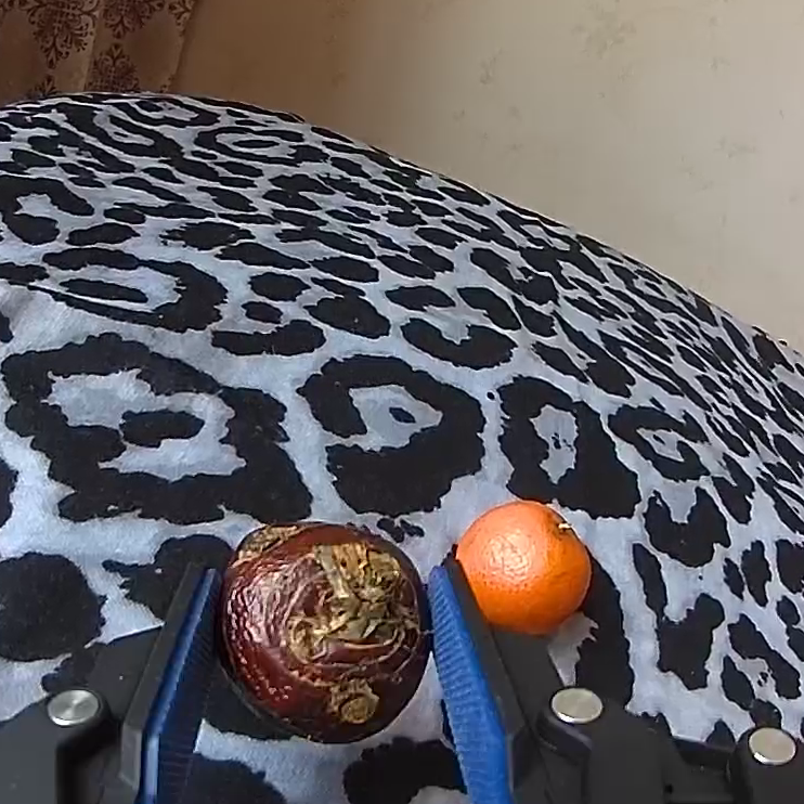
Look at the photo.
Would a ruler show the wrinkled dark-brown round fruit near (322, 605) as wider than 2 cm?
Yep.

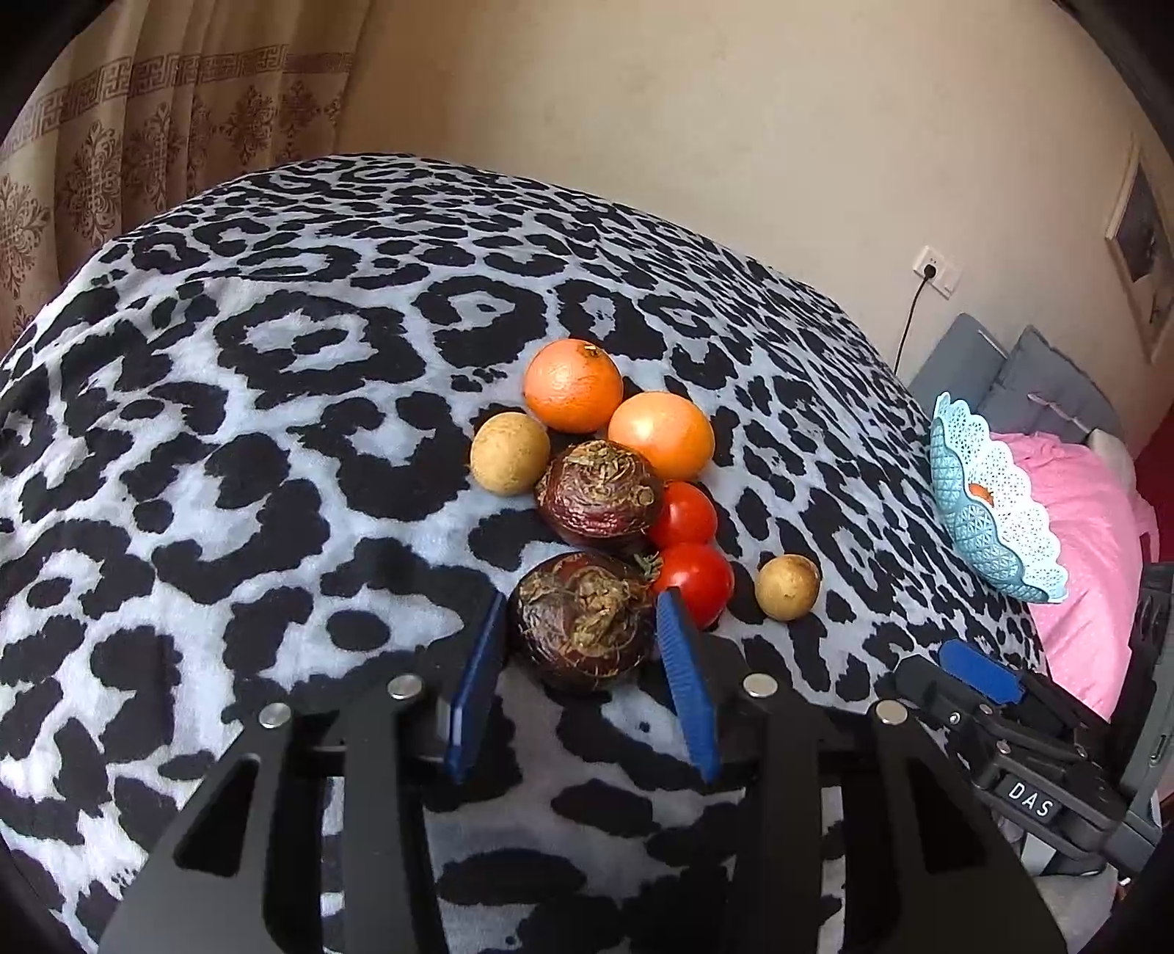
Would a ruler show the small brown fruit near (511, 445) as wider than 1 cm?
Yep.

